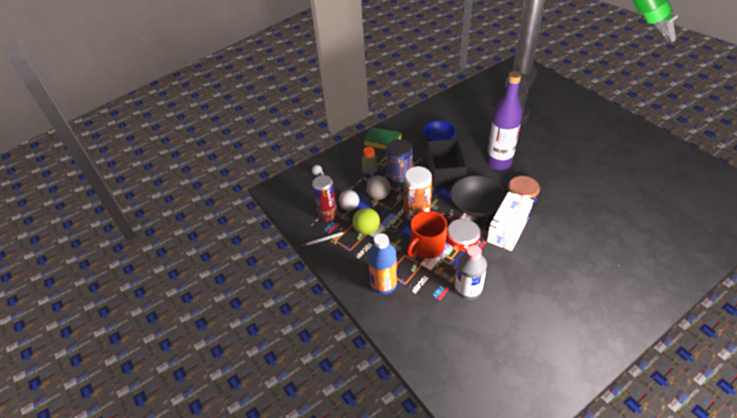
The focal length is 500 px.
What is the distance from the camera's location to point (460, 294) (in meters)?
1.21

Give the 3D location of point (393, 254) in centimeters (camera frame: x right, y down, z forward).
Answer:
(5.7, 10.4, 115.0)

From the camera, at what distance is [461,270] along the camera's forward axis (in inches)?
45.05

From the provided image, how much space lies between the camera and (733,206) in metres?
1.36

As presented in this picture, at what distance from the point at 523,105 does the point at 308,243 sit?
81.5 centimetres

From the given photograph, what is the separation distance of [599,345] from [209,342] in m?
1.61

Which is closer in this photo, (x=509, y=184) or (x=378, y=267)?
(x=378, y=267)

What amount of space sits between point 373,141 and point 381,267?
553 mm

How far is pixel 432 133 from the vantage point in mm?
1621

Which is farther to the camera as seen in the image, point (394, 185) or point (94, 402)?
point (94, 402)

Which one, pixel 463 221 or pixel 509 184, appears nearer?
pixel 463 221

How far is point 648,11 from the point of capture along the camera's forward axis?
47.21 inches

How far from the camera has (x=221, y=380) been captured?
80.62 inches

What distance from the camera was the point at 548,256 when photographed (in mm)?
1281

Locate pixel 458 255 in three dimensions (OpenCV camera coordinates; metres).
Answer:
(0.231, 0.119, 1.298)

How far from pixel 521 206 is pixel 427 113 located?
54.5 cm

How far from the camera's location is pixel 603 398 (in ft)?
6.28

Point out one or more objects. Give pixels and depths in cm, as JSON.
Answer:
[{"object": "box", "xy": [509, 220], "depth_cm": 127.4}, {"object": "ball", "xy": [348, 200], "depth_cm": 138.4}, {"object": "can", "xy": [398, 159], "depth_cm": 141.6}, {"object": "bowl", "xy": [439, 130], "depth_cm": 162.5}]
